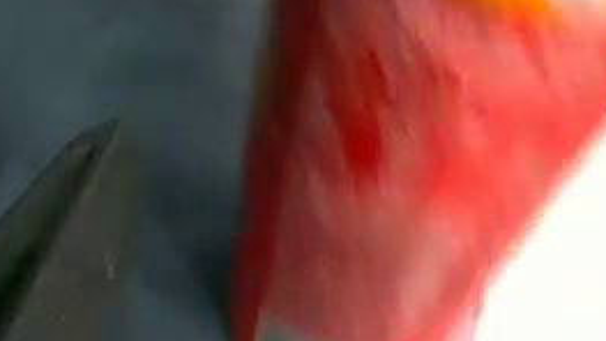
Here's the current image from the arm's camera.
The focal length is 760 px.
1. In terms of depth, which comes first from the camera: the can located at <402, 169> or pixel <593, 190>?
The can located at <402, 169>.
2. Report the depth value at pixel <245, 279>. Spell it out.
Eight inches.
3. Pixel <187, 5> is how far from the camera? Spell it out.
Eleven inches.
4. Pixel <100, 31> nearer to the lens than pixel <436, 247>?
No.
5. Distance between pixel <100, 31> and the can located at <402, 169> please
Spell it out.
Seven inches.
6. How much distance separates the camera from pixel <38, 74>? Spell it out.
Ten inches.
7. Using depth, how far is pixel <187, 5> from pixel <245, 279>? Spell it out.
Five inches.
